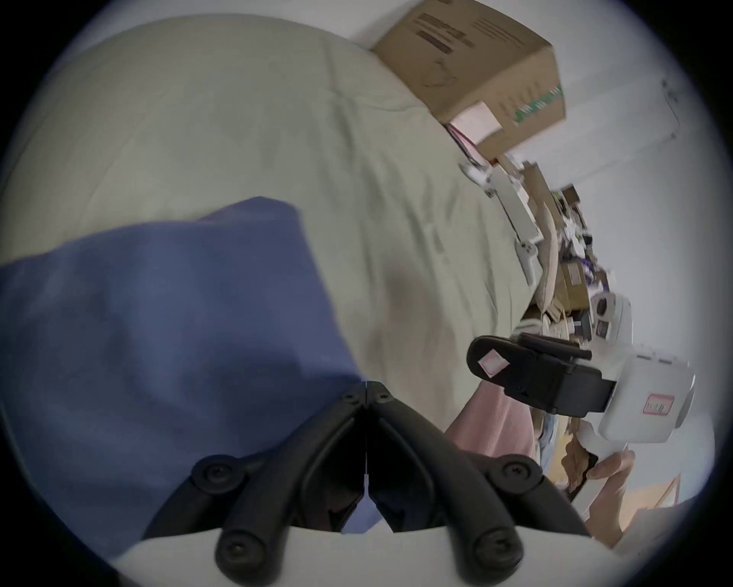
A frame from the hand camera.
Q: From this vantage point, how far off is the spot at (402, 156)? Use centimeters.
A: 26.8 centimeters
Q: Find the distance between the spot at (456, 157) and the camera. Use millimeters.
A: 438 millimeters
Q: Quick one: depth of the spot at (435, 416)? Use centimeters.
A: 18.0 centimeters
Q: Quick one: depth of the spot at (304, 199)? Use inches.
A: 6.1 inches
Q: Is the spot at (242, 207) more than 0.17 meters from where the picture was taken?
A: no
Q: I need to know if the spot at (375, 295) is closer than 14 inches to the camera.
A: yes
